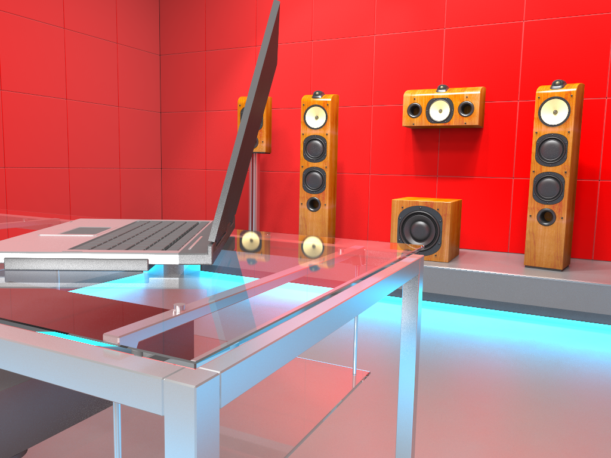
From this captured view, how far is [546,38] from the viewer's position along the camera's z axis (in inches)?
131

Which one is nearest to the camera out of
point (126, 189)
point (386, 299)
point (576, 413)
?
point (576, 413)

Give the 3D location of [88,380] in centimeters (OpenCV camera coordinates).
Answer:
(-15, 10, 35)

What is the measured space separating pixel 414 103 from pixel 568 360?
1.91 metres

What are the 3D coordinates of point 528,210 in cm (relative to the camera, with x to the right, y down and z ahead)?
(126, -10, 300)

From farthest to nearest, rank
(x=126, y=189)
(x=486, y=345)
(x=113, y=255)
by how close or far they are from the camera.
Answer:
(x=126, y=189) → (x=486, y=345) → (x=113, y=255)

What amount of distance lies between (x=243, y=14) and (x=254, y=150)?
131cm

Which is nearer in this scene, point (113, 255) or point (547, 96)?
point (113, 255)

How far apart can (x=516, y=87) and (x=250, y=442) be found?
336cm

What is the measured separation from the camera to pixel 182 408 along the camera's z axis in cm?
32

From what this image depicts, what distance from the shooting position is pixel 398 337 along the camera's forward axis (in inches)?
99.2

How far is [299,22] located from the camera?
4.07 m

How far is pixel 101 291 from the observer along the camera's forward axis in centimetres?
48

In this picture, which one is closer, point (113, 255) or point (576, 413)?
point (113, 255)

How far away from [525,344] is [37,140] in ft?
11.0

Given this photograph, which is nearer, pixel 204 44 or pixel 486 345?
pixel 486 345

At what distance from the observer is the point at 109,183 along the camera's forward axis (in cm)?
429

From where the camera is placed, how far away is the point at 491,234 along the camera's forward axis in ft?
11.8

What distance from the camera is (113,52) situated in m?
4.23

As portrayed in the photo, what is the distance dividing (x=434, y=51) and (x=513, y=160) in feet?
3.02

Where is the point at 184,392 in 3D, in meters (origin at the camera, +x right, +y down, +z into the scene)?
(-0.07, 0.10, 0.32)

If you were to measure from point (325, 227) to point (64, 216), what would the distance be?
252 centimetres

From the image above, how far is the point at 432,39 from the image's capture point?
3638mm
